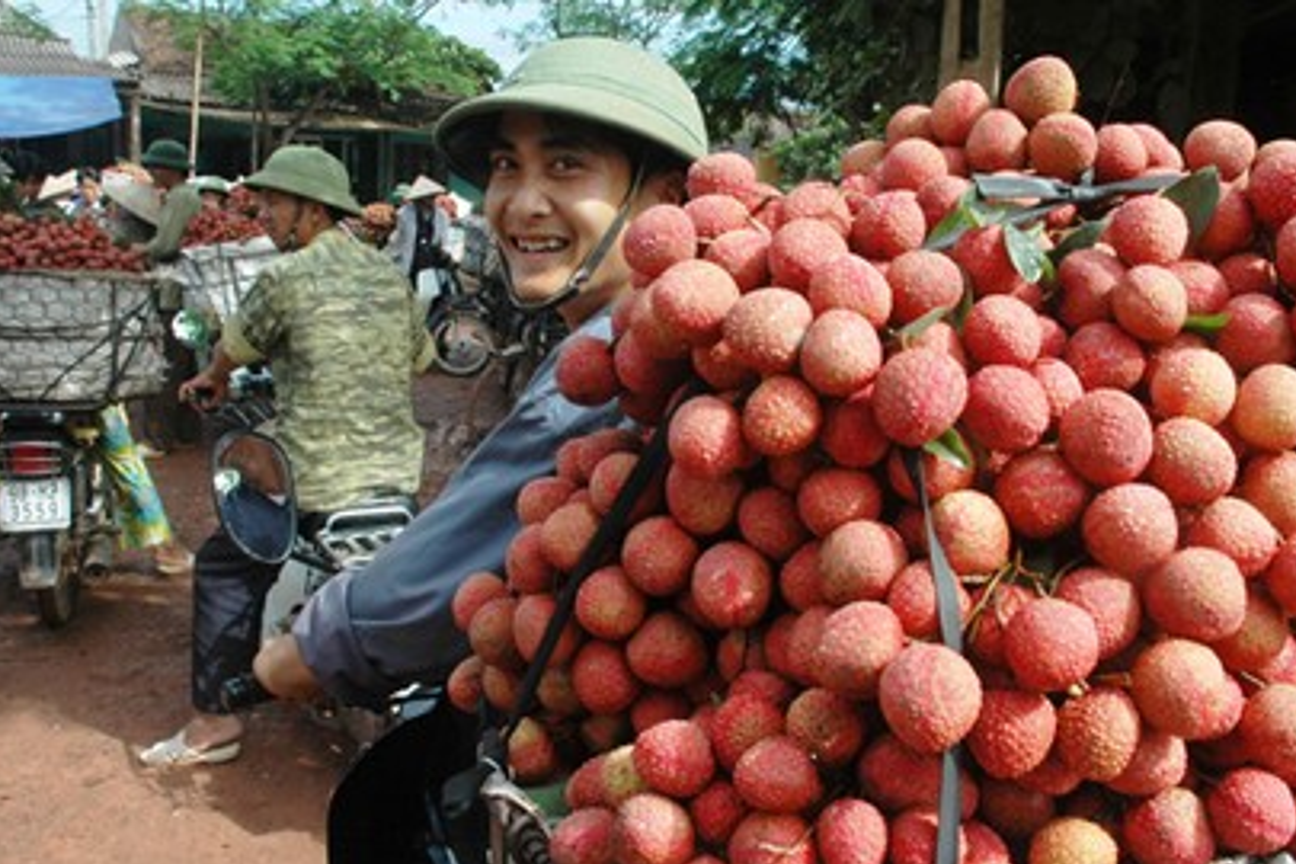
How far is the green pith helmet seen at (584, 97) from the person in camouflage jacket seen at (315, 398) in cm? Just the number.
164

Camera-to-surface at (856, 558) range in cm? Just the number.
157

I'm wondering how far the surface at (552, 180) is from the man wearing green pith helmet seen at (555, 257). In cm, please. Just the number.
10

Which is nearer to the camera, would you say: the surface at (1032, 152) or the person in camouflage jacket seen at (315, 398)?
surface at (1032, 152)

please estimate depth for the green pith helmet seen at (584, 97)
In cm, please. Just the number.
222

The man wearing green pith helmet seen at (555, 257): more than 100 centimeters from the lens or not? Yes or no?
Yes

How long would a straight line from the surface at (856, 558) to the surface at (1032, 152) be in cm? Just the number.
54

